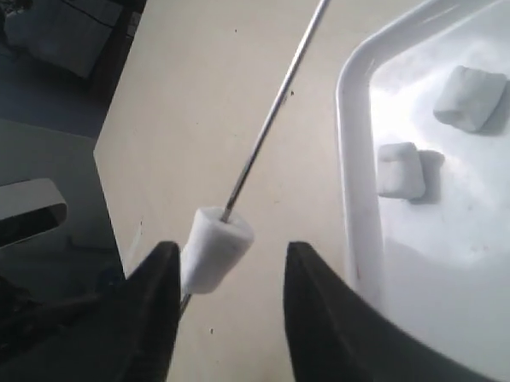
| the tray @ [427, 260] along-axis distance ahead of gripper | 5.9 centimeters |
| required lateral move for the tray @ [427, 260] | right |
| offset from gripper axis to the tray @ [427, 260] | right by 8.7 centimeters / down by 3.7 centimeters |
